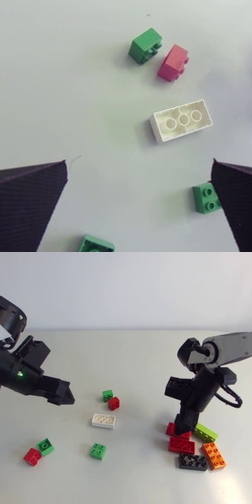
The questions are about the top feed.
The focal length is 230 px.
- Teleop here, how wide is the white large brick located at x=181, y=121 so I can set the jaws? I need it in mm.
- I'd say 33 mm.
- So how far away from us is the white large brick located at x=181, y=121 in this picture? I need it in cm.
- I'd say 25.5 cm.
